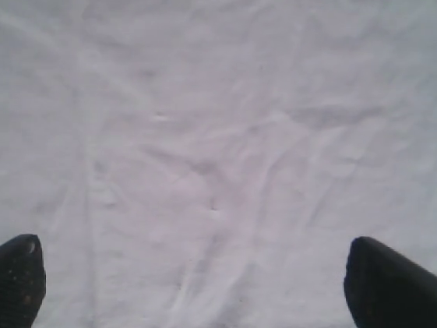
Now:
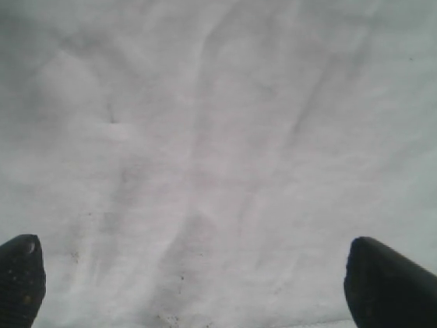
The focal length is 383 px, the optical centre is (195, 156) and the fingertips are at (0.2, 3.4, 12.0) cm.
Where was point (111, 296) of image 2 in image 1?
[196, 311]
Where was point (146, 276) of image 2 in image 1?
[219, 300]
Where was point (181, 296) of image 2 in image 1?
[240, 312]
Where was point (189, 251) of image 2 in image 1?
[247, 284]
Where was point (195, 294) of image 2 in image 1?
[248, 311]
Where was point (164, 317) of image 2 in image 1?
[228, 325]
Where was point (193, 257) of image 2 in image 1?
[249, 288]
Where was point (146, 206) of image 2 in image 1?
[224, 256]
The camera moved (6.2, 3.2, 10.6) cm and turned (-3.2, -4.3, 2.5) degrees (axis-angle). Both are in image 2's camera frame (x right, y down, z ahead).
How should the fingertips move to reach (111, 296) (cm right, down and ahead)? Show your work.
Same point in image 1: (196, 311)
Lens distortion: small
Corrected for the turn = (196, 311) rotated by (3.2, 4.3, -2.5) degrees = (231, 286)
Parallax in x = 231 − 111 = 120 px
Pixels from centre = 231 − 195 = 36 px
Depth = (focal length × move right − pixels from centre × move ahead) ÷ parallax = (383 × 6.2 − 36 × 10.6) ÷ 120 = (2374.6 − 381.6) ÷ 120 = 1993 ÷ 120 = 16.6 cm
Right of the camera = (x − centre x) × depth ÷ focal length = (111 − 195) × 16.6 ÷ 383 = -3.6 cm
Down from the camera = (y − centre y) × depth ÷ focal length = (296 − 156) × 16.6 ÷ 383 = 6.1 cm
Offset = (right, down, depth) − fingertips = (-3.6, 6.1, 16.6) − (0.2, 3.4, 12.0) = (-3.8, 2.7, 4.6) cm
Between the fingers? no
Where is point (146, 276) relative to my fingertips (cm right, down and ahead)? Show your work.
Same point in image 1: (219, 300)
Lens distortion: small
Corrected for the turn = (219, 300) rotated by (3.2, 4.3, -2.5) degrees = (253, 275)
Parallax in x = 253 − 146 = 107 px
Pixels from centre = 253 − 195 = 58 px
Depth = (focal length × move right − pixels from centre × move ahead) ÷ parallax = (383 × 6.2 − 58 × 10.6) ÷ 107 = (2374.6 − 614.8) ÷ 107 = 1759.8 ÷ 107 = 16.4 cm
Right of the camera = (x − centre x) × depth ÷ focal length = (146 − 195) × 16.4 ÷ 383 = -2.1 cm
Down from the camera = (y − centre y) × depth ÷ focal length = (276 − 156) × 16.4 ÷ 383 = 5.1 cm
Offset = (right, down, depth) − fingertips = (-2.1, 5.1, 16.4) − (0.2, 3.4, 12.0) = (-2.3, 1.7, 4.4) cm
Between the fingers? no
